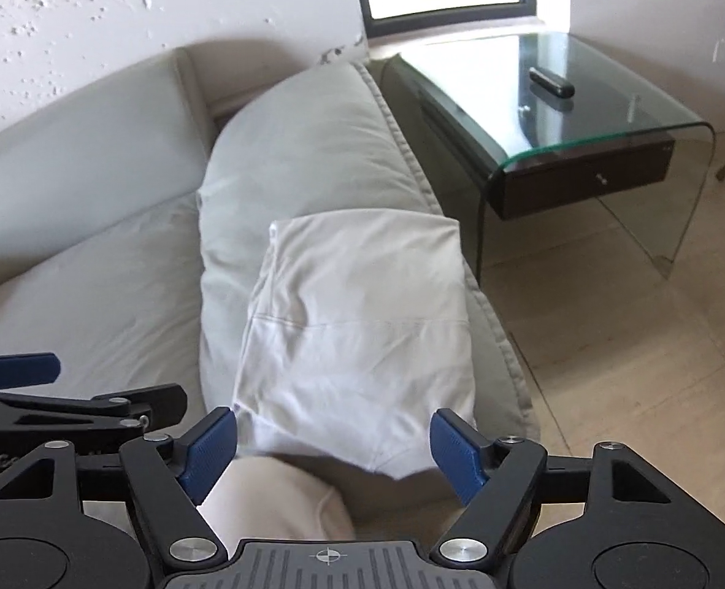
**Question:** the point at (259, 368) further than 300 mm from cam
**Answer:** yep

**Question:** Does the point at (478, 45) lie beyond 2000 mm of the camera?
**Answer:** nope

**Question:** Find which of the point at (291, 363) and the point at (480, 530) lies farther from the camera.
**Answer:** the point at (291, 363)

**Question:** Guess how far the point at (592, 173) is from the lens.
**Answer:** 651 mm

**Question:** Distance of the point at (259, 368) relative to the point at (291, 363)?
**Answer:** 37 mm

